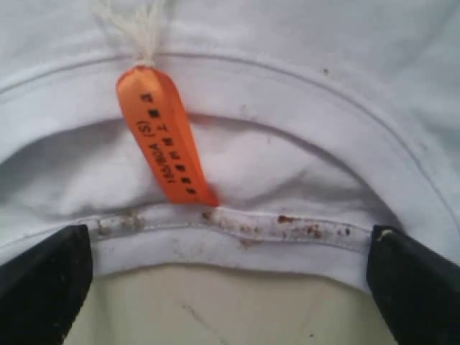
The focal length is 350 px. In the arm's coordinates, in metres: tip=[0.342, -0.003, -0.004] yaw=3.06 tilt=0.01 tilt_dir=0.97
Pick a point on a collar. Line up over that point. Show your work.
Collar: pixel (251, 223)
Going straight down, the gripper lands at: (233, 233)
Gap right in the picture ≈ 0.007 m
Gap up in the picture ≈ 0.005 m
Picture right, in the arm's axes = (cos(yaw), sin(yaw)) = (cos(3.06), sin(3.06)) = (-0.997, 0.082)
Picture up, in the arm's axes = (-sin(yaw), cos(yaw)) = (-0.082, -0.997)
Move = gap right × picture right + gap up × picture up = 0.007 × (-0.997, 0.082) + 0.005 × (-0.082, -0.997) = (-0.007, -0.004) m
Target = tip + move = (0.342, -0.003) + (-0.007, -0.004) = (0.335, -0.007) m
Length of the move = √((-0.007)² + (-0.004)²) = 0.008 m
Lined up before the move (within 0.02 m)? 0.008 < 0.02, so yes
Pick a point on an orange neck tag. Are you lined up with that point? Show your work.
Orange neck tag: pixel (164, 136)
Going straight down, the gripper lands at: (233, 233)
Gap right in the picture ≈ -0.020 m
Gap up in the picture ≈ 0.040 m
Picture right, in the arm's axes = (cos(yaw), sin(yaw)) = (cos(3.06), sin(3.06)) = (-0.997, 0.082)
Picture up, in the arm's axes = (-sin(yaw), cos(yaw)) = (-0.082, -0.997)
Move = gap right × picture right + gap up × picture up = -0.020 × (-0.997, 0.082) + 0.040 × (-0.082, -0.997) = (0.017, -0.042) m
Target = tip + move = (0.342, -0.003) + (0.017, -0.042) = (0.359, -0.045) m
Length of the move = √(0.017² + (-0.042)²) = 0.045 m
Lined up (within 0.02 m)? 0.045 ≥ 0.02, so no
